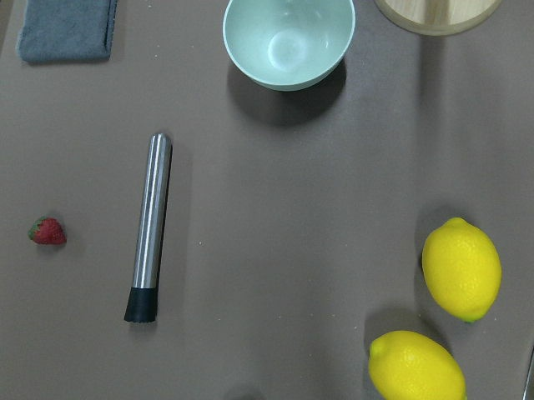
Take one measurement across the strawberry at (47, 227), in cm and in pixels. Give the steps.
True span ≈ 2.9 cm
Edges: (47, 243), (48, 217)
Span in the image = √((48 - 47)² + (243 - 217)²) = 26 px
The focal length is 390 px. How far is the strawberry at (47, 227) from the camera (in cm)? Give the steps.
Distance from the camera = focal length × true span / span in the image = 390 × 2.9 / 26 = 43.5 cm
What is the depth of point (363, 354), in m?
0.39
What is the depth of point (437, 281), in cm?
34.2
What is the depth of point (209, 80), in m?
0.45
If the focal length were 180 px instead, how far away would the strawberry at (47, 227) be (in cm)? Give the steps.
Distance from the camera = focal length × true span / span in the image = 180 × 2.9 / 26 = 20.1 cm
